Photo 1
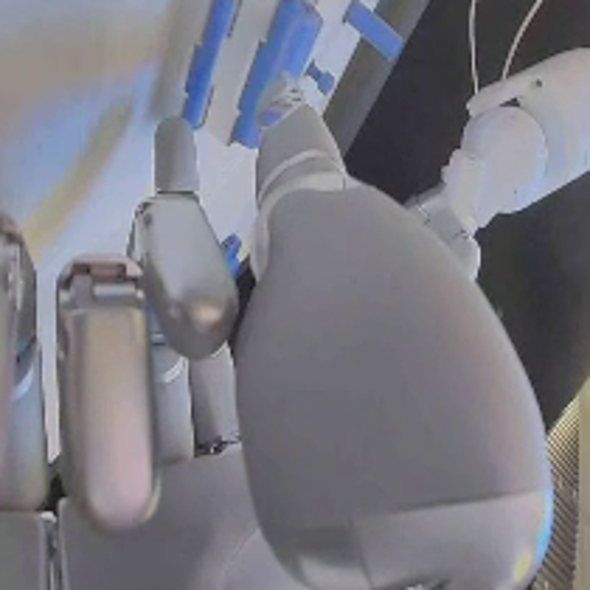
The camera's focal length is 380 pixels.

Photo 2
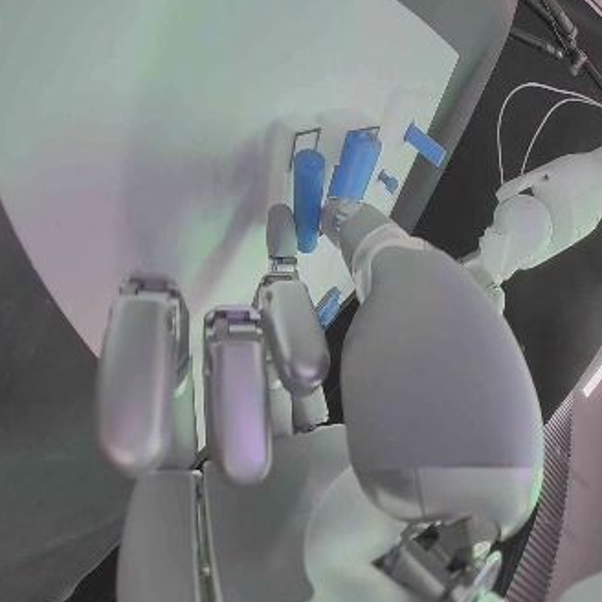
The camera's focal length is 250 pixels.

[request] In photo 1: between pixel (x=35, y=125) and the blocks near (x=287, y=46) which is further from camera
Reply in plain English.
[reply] Looks like the blocks near (x=287, y=46).
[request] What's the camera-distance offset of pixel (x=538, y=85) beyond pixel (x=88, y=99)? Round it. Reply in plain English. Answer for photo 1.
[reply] Roughly 10 inches farther from the camera.
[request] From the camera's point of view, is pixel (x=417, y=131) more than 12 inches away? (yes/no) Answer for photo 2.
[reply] No.
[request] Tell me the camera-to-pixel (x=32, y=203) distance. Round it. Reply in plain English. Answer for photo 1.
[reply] Roughly 4 inches.
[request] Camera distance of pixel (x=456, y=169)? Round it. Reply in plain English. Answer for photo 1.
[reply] Its depth is about 14 inches.
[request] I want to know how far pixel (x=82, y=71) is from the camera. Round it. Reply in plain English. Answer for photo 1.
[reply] 4 inches, roughly.
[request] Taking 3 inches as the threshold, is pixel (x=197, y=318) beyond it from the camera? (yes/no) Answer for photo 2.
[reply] Yes.
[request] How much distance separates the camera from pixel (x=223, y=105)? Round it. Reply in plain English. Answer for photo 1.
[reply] Around 6 inches.
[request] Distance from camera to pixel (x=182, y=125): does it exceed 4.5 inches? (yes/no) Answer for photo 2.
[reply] No.
